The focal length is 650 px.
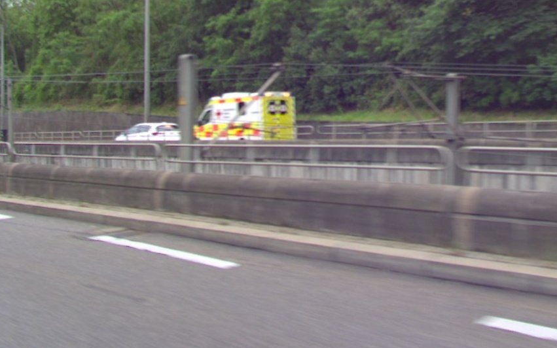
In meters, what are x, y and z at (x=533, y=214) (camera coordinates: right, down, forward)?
(2.39, 0.37, 5.93)

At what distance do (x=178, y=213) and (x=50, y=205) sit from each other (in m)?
3.15

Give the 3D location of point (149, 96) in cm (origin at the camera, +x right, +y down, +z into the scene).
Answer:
(-817, -490, 4290)

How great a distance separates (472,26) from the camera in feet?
81.6

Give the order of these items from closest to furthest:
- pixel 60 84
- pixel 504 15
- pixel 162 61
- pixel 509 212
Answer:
1. pixel 509 212
2. pixel 504 15
3. pixel 162 61
4. pixel 60 84

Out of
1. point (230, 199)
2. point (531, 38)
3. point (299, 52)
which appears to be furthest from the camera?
point (299, 52)

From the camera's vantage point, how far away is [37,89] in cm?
6144

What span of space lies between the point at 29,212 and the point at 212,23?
2752 centimetres

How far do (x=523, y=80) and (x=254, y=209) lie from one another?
1948 cm

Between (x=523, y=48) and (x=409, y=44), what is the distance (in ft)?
18.1

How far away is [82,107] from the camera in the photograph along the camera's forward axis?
54010 mm

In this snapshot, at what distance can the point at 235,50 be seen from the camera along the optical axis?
37.0 metres

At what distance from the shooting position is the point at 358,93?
32.4 metres

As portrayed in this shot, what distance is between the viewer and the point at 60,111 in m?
54.2

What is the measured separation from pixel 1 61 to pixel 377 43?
6067cm

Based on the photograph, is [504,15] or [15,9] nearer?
[504,15]

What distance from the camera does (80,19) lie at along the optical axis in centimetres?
6494

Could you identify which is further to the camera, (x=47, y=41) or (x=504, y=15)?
(x=47, y=41)

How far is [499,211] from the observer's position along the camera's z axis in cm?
619

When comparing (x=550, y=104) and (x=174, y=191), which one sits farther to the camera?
(x=550, y=104)

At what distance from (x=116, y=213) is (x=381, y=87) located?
76.3 ft

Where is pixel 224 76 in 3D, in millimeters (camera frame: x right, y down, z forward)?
(-3094, -5649, 38824)

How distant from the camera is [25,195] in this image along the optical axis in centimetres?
1316
